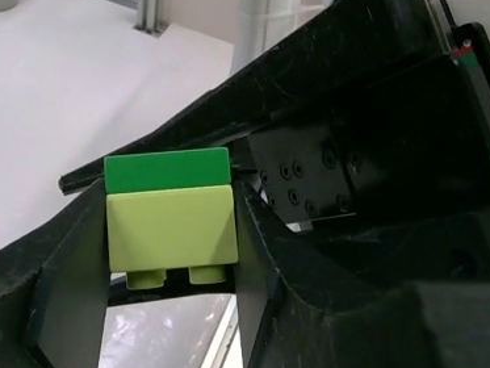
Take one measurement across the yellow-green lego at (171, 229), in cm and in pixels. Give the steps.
True size ≈ 2.0 cm
Edge pixels: (168, 189), (174, 268)
Size in the image = √((174 - 168)² + (268 - 189)²) = 79 px
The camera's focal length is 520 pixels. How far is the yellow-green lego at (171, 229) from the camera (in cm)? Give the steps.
Depth = focal length · true size / size in the image = 520 · 2.0 / 79 = 13.2 cm
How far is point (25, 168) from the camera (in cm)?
61.9
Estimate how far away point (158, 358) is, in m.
0.469
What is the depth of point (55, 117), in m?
0.688
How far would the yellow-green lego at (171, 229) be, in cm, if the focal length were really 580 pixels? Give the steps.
Depth = focal length · true size / size in the image = 580 · 2.0 / 79 = 14.7 cm
